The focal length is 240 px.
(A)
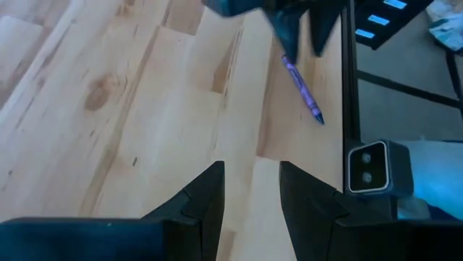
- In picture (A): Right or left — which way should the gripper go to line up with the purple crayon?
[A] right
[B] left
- A
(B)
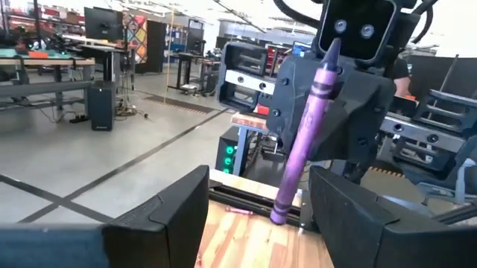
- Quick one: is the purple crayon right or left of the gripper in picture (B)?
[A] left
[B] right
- B
